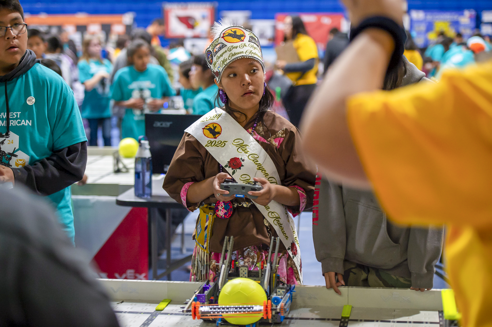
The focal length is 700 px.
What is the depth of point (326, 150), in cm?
136.9
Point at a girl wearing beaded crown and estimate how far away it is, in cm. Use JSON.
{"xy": [241, 160], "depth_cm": 254.5}
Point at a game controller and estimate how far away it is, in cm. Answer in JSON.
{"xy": [240, 188], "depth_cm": 227.4}
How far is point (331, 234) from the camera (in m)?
2.348
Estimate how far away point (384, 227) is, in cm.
231.0
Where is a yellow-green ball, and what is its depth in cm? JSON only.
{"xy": [242, 297], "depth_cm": 205.1}
